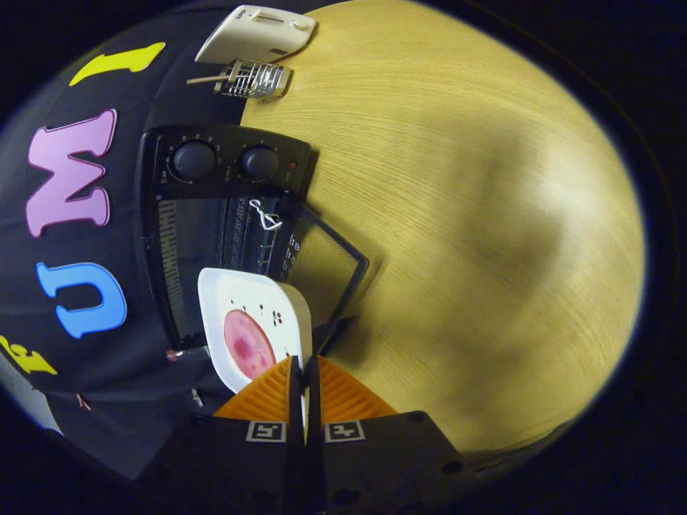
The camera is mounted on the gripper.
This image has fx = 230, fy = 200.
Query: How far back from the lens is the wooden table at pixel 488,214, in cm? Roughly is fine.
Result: Somewhere near 16 cm.
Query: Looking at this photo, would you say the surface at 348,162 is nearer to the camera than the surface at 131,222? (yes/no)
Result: Yes.
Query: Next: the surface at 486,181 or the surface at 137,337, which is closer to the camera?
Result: The surface at 486,181 is closer.
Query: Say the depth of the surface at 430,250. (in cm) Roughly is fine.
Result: Around 20 cm.
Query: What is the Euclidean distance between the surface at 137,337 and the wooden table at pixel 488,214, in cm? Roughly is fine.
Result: Best guess: 103 cm.
